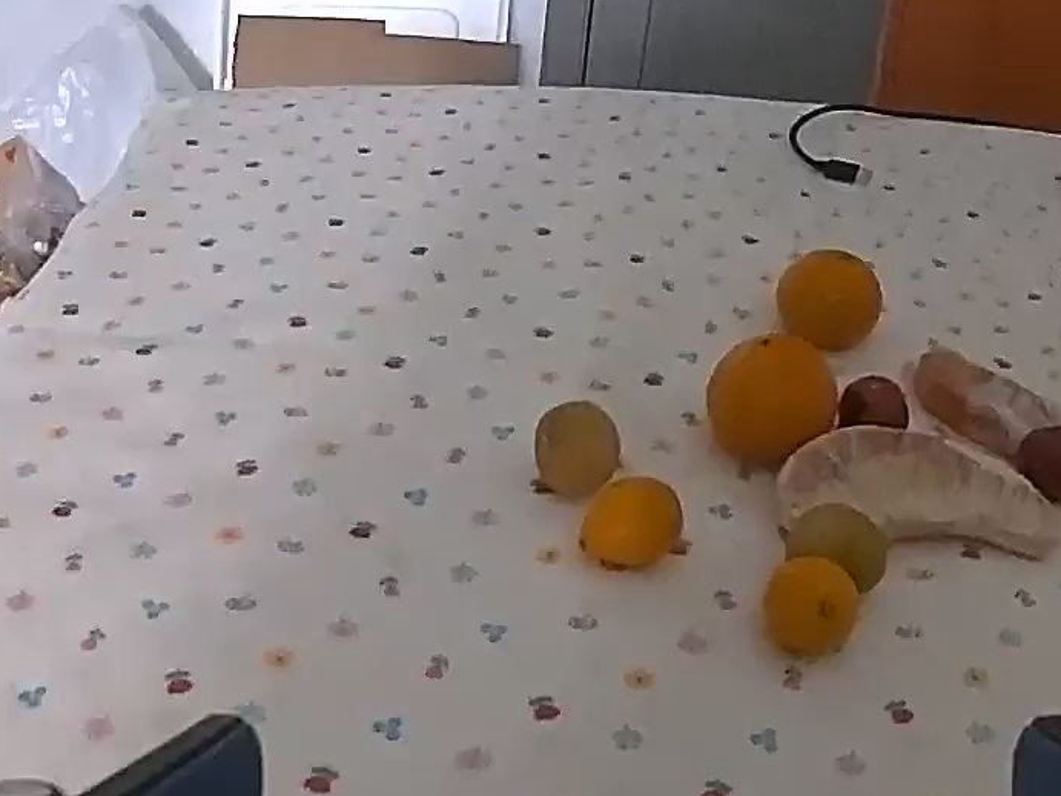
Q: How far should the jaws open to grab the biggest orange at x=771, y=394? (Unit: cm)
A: 4.3 cm
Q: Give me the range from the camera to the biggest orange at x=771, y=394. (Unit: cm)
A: 34.9 cm
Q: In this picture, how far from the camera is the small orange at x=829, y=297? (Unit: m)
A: 0.416 m
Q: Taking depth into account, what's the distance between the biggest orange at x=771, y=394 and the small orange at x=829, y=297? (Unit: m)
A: 0.083 m
